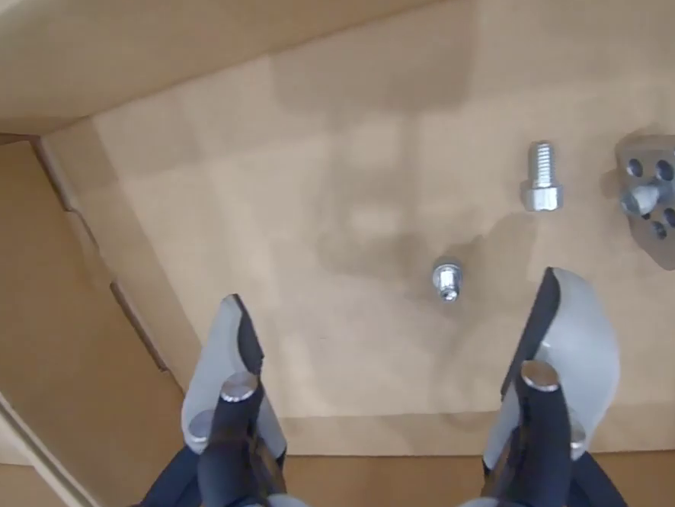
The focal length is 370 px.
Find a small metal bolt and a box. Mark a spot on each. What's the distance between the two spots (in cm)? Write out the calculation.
Small metal bolt: pixel (539, 194), depth ≈ 12.1 cm
Box: pixel (177, 107), depth ≈ 13.3 cm
Offset in the image plane ≈ 13.5 cm
Depth offset = 13.3 - 12.1 = 1.2 cm
Straight-line distance = √(offset in the image plane² + depth offset²) = √(13.5² + 1.2²) = 13.6 cm
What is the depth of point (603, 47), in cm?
10.8
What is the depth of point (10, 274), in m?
0.132
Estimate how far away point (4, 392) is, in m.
0.126
